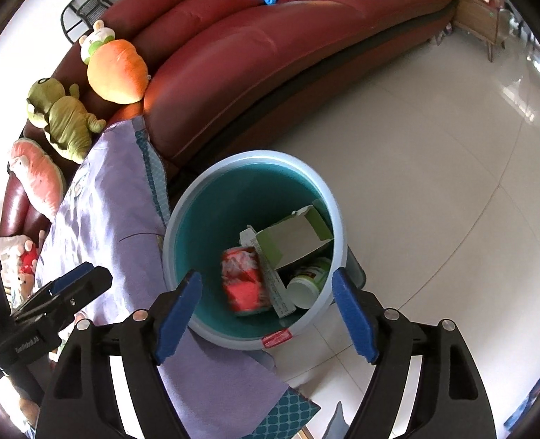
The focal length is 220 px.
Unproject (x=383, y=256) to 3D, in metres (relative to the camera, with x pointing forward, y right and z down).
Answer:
(0.543, 0.322, 0.106)

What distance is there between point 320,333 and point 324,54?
0.786 m

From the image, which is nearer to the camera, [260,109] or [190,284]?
[190,284]

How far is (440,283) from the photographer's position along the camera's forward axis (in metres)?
0.449

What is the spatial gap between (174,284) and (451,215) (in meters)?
0.721

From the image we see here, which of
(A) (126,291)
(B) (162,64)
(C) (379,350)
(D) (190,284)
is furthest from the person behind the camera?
(B) (162,64)

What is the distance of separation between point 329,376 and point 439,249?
48.8cm

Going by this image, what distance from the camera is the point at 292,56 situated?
42.2 centimetres

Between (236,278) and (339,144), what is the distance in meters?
0.612

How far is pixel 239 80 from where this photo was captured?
1.400ft

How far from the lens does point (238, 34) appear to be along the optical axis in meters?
0.430

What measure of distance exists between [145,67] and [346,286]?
95.0cm

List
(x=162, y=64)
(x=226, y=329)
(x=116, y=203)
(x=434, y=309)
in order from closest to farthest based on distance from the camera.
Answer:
1. (x=226, y=329)
2. (x=116, y=203)
3. (x=434, y=309)
4. (x=162, y=64)

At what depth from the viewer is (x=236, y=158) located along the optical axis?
0.880 feet

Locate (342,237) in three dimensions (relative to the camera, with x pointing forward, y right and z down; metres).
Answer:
(0.188, 0.066, 0.016)

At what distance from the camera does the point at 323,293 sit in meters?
0.181

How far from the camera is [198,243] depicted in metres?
0.317

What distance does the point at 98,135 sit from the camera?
617 mm

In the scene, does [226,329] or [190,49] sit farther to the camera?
[190,49]

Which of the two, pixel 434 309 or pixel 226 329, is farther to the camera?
pixel 434 309

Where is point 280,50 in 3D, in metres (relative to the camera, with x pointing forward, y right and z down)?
(0.406, 0.026, -0.412)

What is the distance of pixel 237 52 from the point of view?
0.416 metres

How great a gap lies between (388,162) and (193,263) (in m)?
0.644
